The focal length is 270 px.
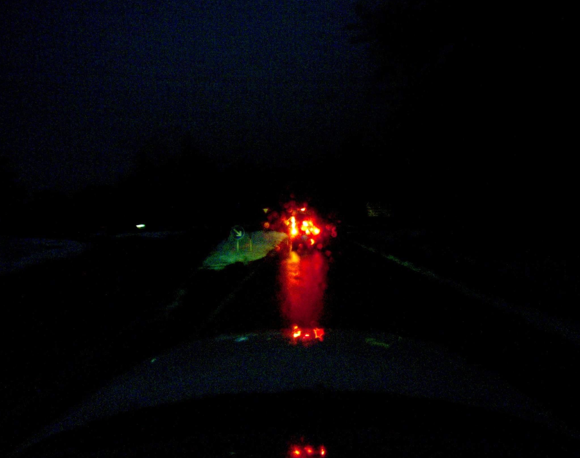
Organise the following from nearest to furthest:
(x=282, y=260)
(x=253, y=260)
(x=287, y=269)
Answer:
1. (x=287, y=269)
2. (x=282, y=260)
3. (x=253, y=260)

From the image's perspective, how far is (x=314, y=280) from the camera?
284 inches

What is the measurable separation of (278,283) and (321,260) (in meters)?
4.13

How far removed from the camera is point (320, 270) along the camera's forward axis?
869 cm

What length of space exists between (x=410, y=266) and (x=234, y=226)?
725cm

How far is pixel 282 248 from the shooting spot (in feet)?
51.6

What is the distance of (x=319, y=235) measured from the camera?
52.0ft

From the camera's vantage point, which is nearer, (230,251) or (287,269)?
(287,269)

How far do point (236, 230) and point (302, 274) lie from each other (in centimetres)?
497

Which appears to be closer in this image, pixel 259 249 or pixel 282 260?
pixel 282 260

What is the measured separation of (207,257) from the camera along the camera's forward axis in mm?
11556

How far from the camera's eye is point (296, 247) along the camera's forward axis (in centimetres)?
1593

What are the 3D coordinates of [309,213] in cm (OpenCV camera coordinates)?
(206, -164, 2833)

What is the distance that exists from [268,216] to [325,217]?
126 feet

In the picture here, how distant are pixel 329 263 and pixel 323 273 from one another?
1.89m

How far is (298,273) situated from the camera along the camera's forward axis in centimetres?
822

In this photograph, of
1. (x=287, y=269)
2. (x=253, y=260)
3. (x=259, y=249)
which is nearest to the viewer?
(x=287, y=269)

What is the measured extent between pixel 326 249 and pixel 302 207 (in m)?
13.1

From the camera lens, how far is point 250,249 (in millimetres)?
13010

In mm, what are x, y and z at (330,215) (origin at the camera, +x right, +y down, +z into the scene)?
(10515, -3560, 70085)

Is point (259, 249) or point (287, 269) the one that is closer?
point (287, 269)

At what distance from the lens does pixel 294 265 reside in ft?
32.1

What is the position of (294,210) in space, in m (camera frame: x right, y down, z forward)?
(0.46, -1.93, 28.34)
